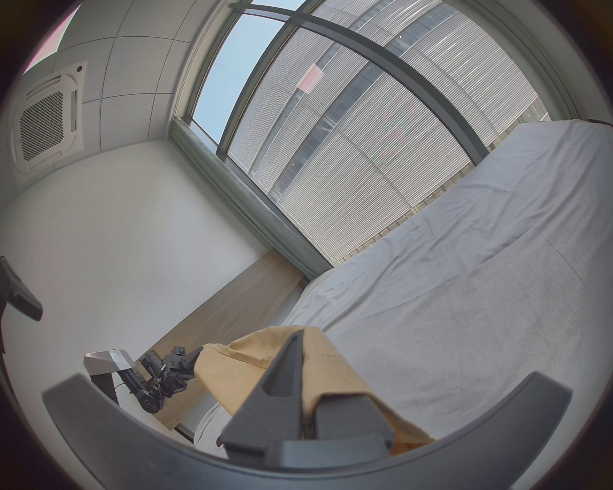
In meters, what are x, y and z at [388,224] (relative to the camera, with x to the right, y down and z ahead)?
(0.609, -0.156, 1.139)

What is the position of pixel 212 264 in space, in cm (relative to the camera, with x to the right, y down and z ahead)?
(-72.5, 15.1, 117.3)

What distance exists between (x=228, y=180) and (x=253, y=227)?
1.645ft

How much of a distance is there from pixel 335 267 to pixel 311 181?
72.5cm

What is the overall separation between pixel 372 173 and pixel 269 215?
876 mm

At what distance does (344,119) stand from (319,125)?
0.621 ft

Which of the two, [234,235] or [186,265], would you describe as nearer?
[186,265]

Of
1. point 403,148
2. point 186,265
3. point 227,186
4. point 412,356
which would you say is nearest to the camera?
point 412,356

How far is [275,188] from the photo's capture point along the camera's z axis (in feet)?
4.817

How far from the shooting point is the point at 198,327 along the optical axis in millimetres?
831

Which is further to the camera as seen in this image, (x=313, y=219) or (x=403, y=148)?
(x=313, y=219)

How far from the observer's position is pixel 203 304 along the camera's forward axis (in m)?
0.929

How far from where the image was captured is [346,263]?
118.9 cm

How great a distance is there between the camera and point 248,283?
119.7 centimetres

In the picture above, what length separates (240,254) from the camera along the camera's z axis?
1.377m

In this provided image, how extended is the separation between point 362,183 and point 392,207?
10.88 inches

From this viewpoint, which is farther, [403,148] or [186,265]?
[186,265]

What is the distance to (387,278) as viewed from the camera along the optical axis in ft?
1.981

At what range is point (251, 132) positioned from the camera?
1.315m

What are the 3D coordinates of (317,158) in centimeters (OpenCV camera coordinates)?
(8.7, -66.6, 117.1)

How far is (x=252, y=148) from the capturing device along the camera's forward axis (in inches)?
54.82

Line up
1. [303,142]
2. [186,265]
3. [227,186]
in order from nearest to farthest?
1. [186,265]
2. [303,142]
3. [227,186]

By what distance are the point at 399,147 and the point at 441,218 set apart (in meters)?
0.596
